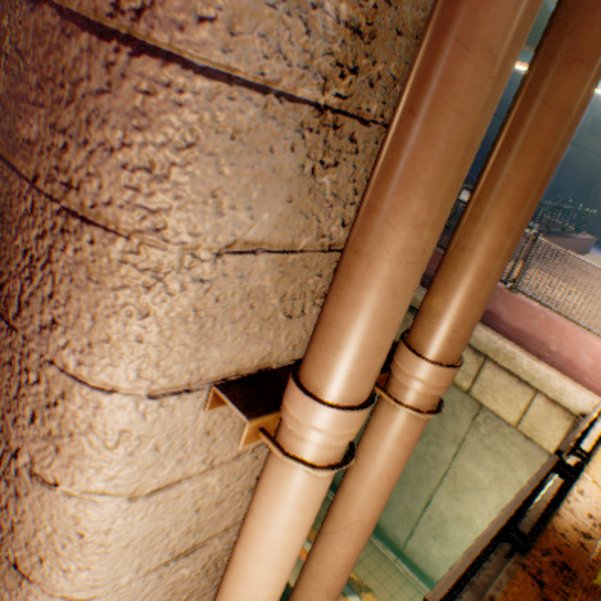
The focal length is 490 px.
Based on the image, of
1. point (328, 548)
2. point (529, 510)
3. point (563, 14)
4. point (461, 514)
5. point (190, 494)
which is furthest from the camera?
point (461, 514)

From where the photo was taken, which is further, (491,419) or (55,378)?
(491,419)

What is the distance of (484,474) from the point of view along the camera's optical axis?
10.1 m

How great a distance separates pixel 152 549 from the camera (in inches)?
66.4

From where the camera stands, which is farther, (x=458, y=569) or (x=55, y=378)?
(x=458, y=569)

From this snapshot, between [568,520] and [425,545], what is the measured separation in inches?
269

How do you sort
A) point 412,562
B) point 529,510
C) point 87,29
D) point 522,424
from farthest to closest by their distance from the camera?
point 412,562 > point 522,424 > point 529,510 > point 87,29

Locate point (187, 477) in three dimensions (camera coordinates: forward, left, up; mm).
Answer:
(1608, 342, -556)

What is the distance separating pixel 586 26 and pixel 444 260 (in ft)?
2.45

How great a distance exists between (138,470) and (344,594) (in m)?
11.2

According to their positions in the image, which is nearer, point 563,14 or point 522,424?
point 563,14

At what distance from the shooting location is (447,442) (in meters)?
10.7

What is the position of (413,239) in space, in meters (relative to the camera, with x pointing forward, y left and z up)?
(1.05, -0.25, 0.14)

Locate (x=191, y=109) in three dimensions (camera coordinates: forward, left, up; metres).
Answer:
(1.01, 0.21, 0.38)

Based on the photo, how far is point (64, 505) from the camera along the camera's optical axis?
1.48 m

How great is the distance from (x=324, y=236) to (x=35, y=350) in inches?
31.9

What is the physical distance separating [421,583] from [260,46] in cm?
1297

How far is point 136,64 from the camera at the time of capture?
39.1 inches

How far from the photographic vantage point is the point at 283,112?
111 cm

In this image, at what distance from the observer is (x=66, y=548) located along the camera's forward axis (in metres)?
1.54

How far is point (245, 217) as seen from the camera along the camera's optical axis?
1200mm

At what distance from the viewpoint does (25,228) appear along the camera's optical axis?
1.29 metres

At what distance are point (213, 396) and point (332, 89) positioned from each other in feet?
2.94
